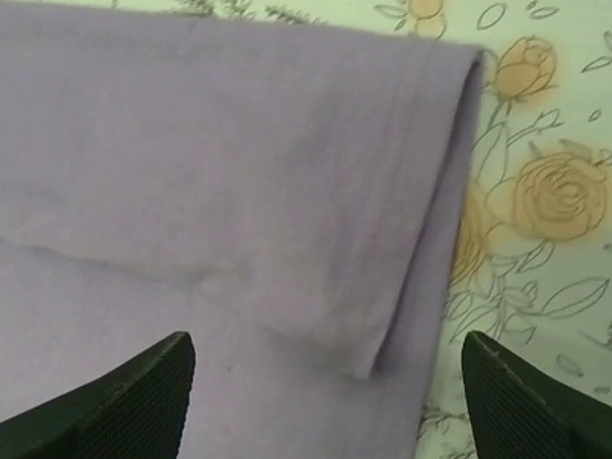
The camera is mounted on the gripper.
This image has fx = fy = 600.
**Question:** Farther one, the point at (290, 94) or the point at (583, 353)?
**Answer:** The point at (290, 94)

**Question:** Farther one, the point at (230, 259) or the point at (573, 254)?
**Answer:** The point at (230, 259)

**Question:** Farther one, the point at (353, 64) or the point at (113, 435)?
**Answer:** The point at (353, 64)

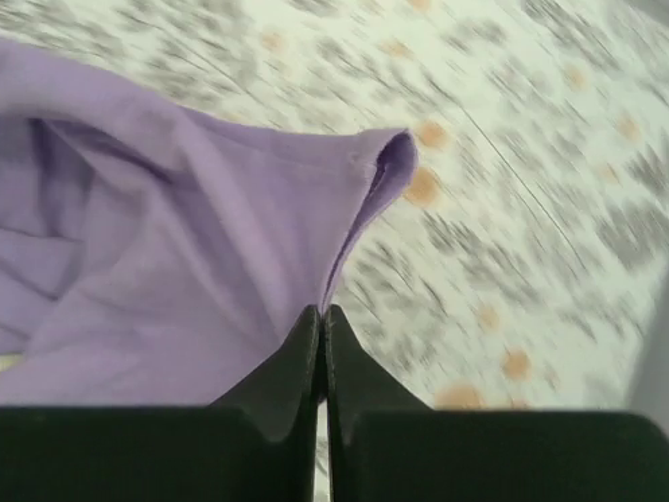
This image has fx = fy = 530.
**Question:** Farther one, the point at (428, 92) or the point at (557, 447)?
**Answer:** The point at (428, 92)

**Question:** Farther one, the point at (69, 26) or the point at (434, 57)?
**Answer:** The point at (434, 57)

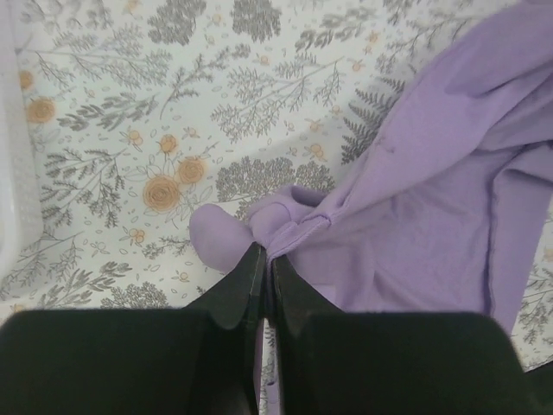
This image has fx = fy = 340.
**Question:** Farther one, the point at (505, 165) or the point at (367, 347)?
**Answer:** The point at (505, 165)

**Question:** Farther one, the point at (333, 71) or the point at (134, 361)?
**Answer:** The point at (333, 71)

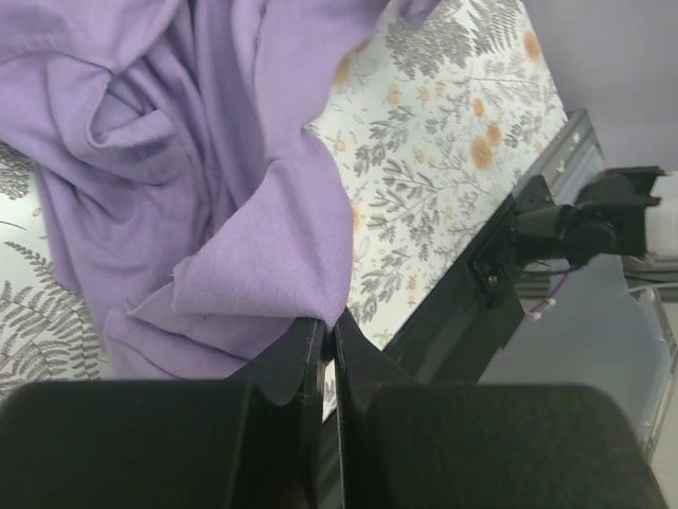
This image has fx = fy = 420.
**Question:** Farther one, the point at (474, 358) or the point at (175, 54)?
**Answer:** The point at (474, 358)

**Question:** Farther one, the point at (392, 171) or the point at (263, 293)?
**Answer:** The point at (392, 171)

